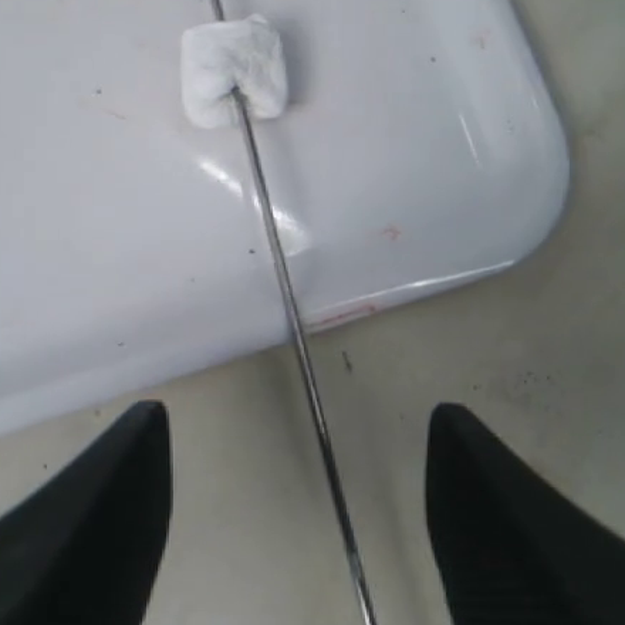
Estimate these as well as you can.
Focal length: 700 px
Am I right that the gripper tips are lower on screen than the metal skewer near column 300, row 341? yes
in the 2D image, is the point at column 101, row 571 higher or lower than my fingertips lower
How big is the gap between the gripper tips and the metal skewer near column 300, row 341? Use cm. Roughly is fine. 4 cm
